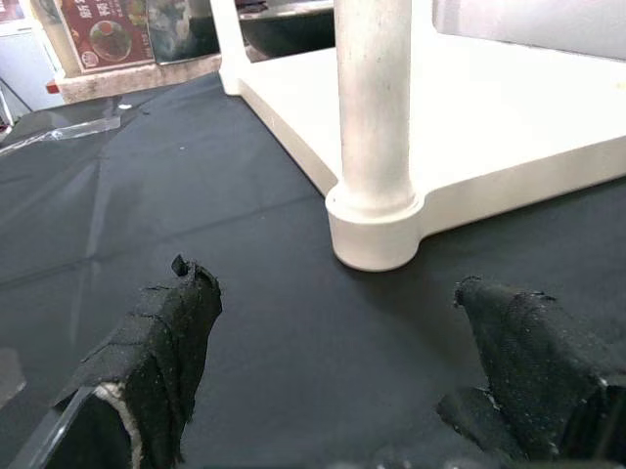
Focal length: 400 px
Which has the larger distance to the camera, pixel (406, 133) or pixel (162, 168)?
pixel (162, 168)
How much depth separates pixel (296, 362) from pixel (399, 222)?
around 0.030 m
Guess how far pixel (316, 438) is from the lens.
around 0.139 m
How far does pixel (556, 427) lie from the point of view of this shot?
around 0.068 m
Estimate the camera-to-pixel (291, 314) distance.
around 0.193 m
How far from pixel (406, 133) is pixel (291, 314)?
around 0.104 m
